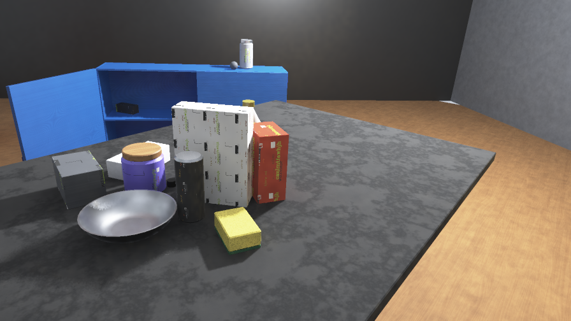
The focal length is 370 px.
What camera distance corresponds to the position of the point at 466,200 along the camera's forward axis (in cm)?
225.2

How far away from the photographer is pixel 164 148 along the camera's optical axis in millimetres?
976

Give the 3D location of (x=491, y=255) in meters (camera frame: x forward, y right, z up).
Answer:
(1.754, 0.966, -0.445)

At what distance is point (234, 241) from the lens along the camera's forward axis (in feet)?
2.088

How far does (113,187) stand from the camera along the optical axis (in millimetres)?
849

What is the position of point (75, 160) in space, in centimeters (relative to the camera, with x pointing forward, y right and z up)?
(79.8, -44.9, -0.1)

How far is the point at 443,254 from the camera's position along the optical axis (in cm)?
173.9

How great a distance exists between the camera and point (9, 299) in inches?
20.75

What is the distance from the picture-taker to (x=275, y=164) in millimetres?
791

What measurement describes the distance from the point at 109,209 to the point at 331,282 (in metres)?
0.447

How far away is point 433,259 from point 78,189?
1497 millimetres

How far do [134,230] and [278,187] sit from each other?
30.1 cm

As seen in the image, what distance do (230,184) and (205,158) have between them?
0.075m

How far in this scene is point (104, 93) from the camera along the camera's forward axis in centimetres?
179.6

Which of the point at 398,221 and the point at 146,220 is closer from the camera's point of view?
the point at 146,220

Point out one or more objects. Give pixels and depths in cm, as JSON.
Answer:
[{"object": "jar", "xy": [143, 167], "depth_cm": 78.1}, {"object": "bowl", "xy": [127, 215], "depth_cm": 73.4}, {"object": "can", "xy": [190, 186], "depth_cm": 69.5}, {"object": "sponge", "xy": [237, 230], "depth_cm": 64.9}]

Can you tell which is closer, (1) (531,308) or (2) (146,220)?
(2) (146,220)

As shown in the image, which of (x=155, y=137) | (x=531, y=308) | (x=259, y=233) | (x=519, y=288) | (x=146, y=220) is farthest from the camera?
(x=519, y=288)
